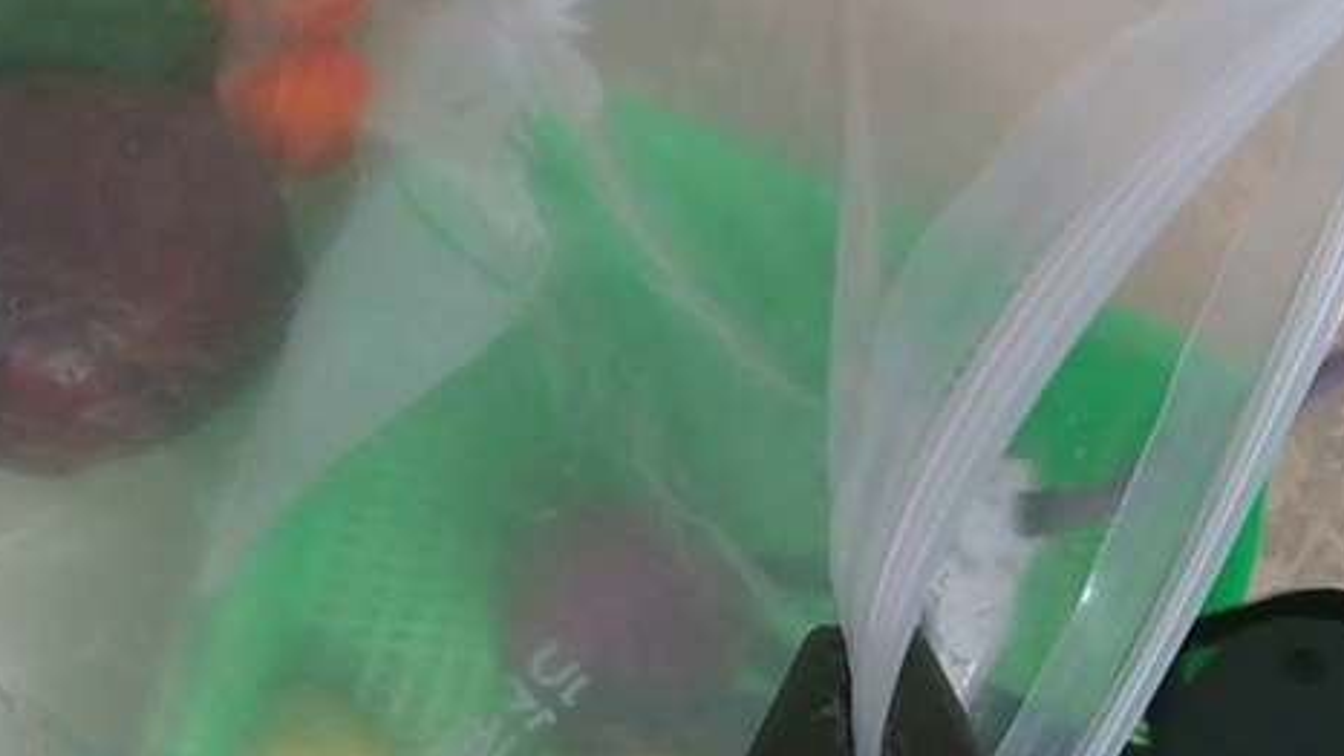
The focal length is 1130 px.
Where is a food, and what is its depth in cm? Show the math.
Location: (116, 266)
Edges: (116, 82), (116, 454)
Apparent size = 454 − 82 = 372 px
True size ≈ 9.7 cm
Depth = focal length × true size ÷ apparent size = 1130 × 9.7 ÷ 372 = 29.5 cm
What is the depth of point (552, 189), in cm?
35.5
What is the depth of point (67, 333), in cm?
28.0
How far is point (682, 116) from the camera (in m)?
0.380
